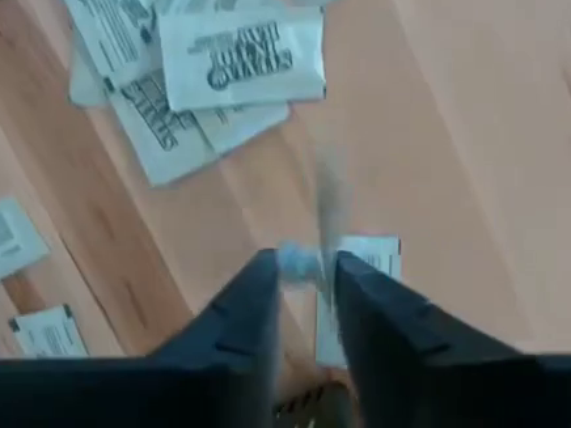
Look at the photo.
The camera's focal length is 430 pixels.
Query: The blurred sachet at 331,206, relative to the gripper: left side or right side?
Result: For the blurred sachet at 331,206, it's right.
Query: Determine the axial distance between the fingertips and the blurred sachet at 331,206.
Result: Still 6.9 centimetres.
